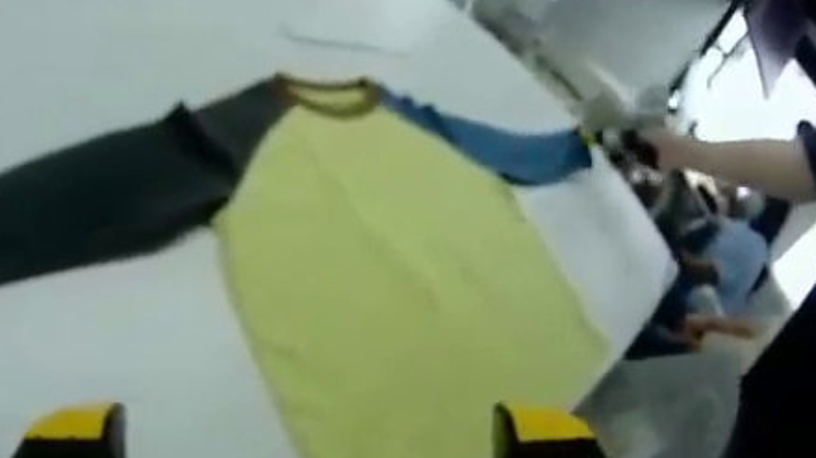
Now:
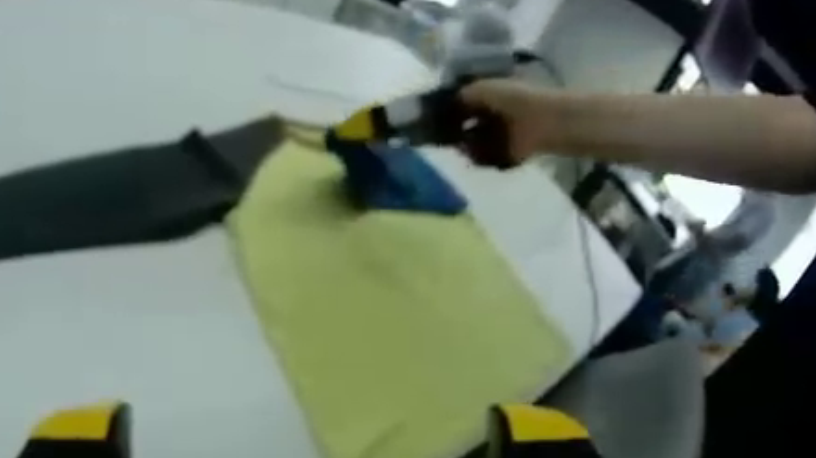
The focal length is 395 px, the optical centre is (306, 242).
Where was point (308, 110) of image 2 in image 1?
[319, 66]
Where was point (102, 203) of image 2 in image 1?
[76, 209]
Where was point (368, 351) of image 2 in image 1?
[378, 373]
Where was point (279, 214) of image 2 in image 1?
[280, 204]
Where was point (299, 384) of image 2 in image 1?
[297, 420]
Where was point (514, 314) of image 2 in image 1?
[545, 309]
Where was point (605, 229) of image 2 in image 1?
[637, 184]
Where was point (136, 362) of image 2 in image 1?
hidden
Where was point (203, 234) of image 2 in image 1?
[188, 241]
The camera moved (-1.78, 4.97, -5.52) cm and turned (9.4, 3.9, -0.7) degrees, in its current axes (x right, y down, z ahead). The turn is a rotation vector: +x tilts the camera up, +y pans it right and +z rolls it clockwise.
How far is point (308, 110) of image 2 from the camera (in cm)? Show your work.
In image 1: (319, 66)
Lens distortion: too large to triangulate
Estimated depth ~ 59.4 cm
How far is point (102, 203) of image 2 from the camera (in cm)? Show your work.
In image 1: (76, 209)
Lens distortion: too large to triangulate
Estimated depth ~ 31.0 cm
